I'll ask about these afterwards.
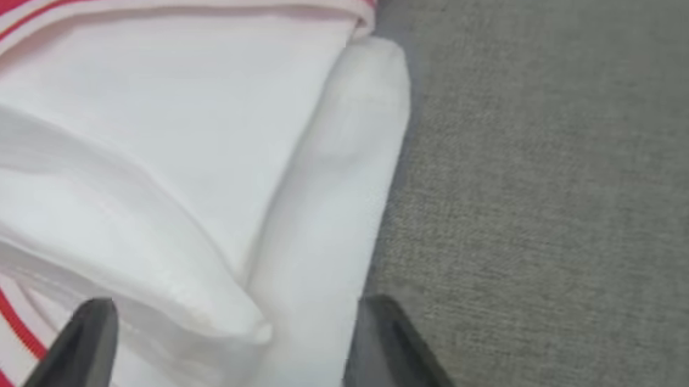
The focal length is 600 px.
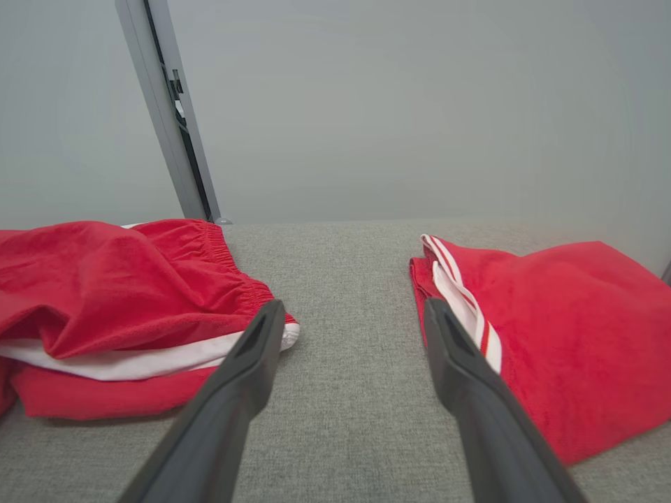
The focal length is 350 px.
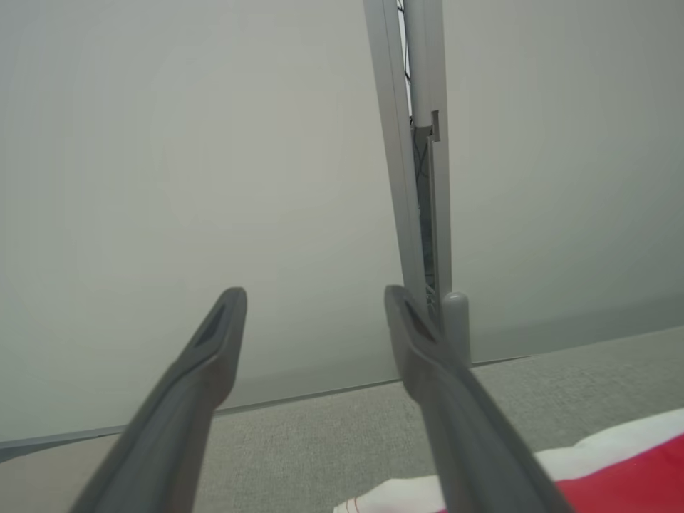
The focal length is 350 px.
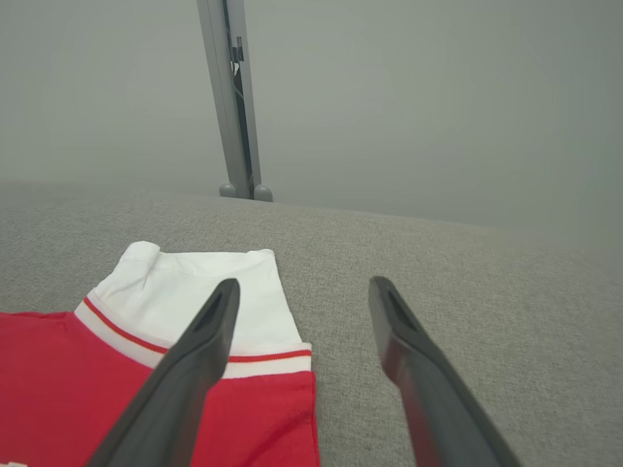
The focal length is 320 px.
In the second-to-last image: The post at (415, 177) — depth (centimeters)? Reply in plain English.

Maybe 43.1 centimeters.

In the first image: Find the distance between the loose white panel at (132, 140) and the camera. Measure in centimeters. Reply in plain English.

13.7 centimeters from the camera.

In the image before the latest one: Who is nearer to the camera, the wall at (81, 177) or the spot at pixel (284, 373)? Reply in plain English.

the wall at (81, 177)

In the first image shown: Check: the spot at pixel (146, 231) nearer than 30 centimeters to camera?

yes

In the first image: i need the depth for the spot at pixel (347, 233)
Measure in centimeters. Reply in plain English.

Its depth is about 13.9 centimeters.

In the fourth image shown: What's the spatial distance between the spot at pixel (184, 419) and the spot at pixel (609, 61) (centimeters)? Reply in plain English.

They're about 60.2 centimeters apart.

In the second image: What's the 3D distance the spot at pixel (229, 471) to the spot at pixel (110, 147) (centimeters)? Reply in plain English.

About 70.0 centimeters apart.

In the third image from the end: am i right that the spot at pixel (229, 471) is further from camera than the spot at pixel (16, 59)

no

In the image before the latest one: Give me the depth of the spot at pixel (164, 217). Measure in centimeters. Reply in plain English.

About 42.1 centimeters.

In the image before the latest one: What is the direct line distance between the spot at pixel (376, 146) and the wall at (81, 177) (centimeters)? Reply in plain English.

Approximately 34.3 centimeters.

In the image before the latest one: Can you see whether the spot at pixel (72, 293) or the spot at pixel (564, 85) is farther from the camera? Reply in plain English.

My answer is the spot at pixel (72, 293).

